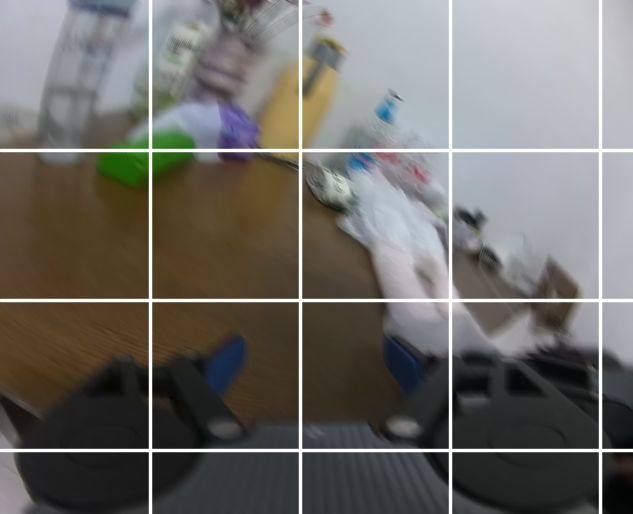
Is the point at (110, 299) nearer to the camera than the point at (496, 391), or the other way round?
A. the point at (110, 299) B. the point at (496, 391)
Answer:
B.
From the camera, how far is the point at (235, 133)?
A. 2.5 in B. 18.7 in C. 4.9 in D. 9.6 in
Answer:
B.
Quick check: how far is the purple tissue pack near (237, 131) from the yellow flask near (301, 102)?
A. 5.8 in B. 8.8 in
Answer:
B.
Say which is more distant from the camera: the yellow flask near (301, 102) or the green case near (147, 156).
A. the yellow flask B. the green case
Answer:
A.
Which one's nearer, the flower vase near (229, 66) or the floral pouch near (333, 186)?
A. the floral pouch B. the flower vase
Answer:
A.
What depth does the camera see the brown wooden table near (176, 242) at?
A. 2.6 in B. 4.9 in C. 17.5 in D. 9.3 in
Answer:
D.
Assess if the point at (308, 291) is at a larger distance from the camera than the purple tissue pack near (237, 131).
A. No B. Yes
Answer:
A.
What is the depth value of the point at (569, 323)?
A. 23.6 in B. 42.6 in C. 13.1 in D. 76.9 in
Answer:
B.
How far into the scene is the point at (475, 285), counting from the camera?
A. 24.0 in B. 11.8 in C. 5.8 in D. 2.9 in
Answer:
A.
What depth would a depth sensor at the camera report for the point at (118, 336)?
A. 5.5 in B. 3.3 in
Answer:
A.
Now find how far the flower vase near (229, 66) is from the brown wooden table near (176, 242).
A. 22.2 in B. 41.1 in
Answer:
A.
